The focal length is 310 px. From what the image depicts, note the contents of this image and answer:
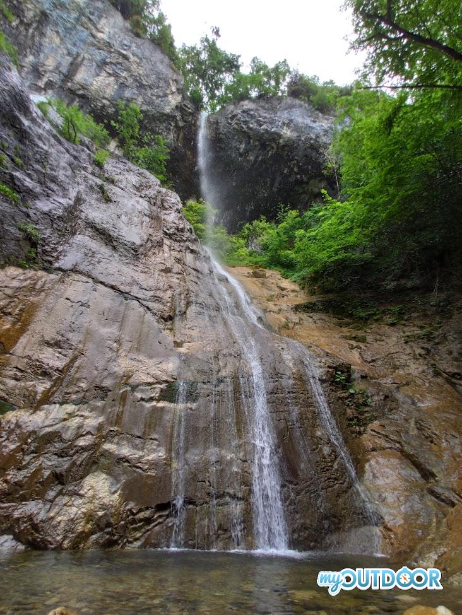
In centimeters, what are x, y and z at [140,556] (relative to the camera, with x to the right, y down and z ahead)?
(-107, 295, 370)

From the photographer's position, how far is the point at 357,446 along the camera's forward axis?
20.2 feet

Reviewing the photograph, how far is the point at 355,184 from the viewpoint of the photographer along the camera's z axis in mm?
12047

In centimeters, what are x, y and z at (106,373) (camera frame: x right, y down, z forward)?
(-215, 115, 540)

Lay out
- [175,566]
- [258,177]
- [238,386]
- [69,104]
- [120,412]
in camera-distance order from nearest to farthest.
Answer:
[175,566]
[120,412]
[238,386]
[69,104]
[258,177]

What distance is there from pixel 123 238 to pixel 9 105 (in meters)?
3.99

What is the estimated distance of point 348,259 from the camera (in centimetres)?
1193

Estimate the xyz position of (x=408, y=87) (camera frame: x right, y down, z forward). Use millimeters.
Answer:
(3626, -4498, 6387)

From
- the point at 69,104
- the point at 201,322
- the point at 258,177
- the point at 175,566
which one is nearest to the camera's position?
the point at 175,566

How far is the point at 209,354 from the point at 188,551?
10.9ft

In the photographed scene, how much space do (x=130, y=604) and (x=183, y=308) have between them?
5.79 m

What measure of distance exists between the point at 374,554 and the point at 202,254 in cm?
867

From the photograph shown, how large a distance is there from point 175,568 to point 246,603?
1160mm

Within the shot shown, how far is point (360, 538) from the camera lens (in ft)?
15.8

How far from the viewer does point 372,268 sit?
11656 mm

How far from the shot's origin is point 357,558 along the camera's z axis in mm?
4355

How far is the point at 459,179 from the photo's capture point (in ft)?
25.1

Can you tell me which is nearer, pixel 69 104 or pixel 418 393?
pixel 418 393

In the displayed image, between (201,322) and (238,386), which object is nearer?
(238,386)

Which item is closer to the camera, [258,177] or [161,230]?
[161,230]

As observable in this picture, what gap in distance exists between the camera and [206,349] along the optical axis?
6664 millimetres

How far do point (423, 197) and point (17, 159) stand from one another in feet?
32.8

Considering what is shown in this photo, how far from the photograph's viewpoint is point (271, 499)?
4996 millimetres
